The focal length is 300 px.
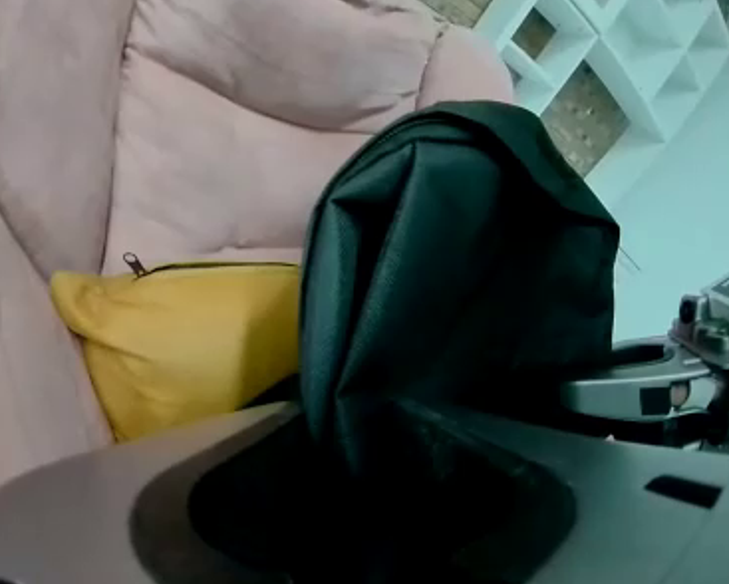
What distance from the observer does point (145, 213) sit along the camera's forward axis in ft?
0.647

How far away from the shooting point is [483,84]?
349mm

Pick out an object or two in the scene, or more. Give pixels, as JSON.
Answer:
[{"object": "pack", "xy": [463, 261]}]

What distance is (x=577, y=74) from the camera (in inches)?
36.57

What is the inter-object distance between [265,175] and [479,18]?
1089mm

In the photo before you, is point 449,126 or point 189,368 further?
point 189,368

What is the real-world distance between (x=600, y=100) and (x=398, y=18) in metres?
1.410

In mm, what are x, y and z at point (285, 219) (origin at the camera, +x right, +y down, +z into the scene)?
(-82, -74, 294)

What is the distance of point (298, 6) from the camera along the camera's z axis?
0.189 m

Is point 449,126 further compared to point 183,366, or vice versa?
point 183,366

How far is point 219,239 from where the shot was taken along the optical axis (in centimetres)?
25.4

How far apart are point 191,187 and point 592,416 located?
0.331 metres

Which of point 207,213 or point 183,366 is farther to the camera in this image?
point 207,213

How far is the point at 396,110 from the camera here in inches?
13.01

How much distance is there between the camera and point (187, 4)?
145 millimetres

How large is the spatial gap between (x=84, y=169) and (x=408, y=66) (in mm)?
353

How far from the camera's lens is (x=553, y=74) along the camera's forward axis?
2.490ft

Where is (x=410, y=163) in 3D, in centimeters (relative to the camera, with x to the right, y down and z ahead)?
(1.6, -4.5, 9.8)
